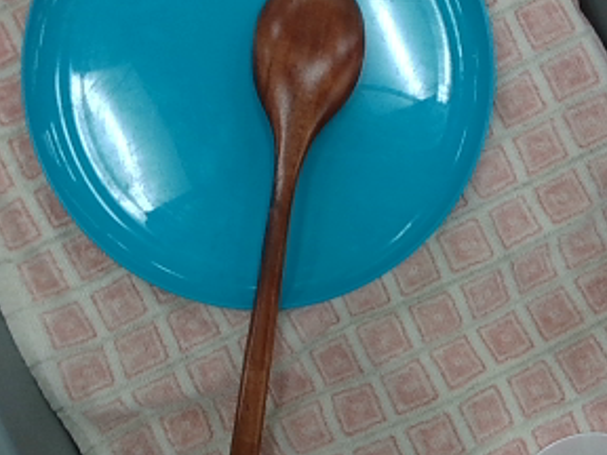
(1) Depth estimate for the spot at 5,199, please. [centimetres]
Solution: Approx. 25.8 cm
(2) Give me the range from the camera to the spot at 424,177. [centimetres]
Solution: Approx. 24.8 cm
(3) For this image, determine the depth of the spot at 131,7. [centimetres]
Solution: Approx. 24.5 cm
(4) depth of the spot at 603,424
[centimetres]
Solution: Approx. 25.4 cm
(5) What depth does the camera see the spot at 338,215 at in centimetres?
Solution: Approx. 25.1 cm
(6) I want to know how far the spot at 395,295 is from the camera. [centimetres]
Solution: Approx. 25.6 cm
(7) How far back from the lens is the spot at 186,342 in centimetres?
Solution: Approx. 25.9 cm
